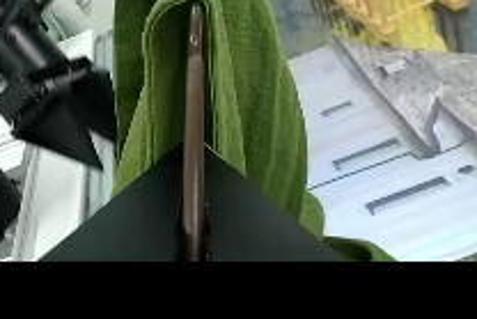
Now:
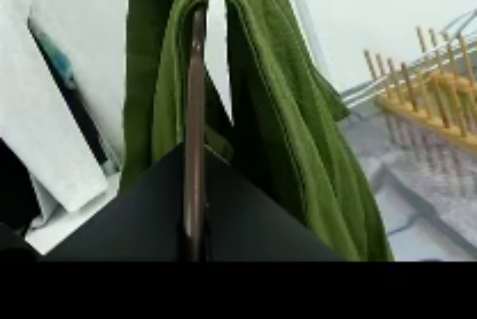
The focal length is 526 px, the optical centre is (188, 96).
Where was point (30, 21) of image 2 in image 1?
out of view
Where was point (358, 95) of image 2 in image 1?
out of view
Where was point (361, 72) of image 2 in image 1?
out of view
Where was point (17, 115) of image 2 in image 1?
out of view
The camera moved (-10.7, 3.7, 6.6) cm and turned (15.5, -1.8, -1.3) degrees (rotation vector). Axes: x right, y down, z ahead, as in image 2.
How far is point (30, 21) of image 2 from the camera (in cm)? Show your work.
Same point in image 1: out of view, so can't triangulate
Estimated depth ≈ 107.0 cm
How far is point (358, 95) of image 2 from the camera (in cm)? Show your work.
Same point in image 1: out of view, so can't triangulate
Estimated depth ≈ 103.5 cm
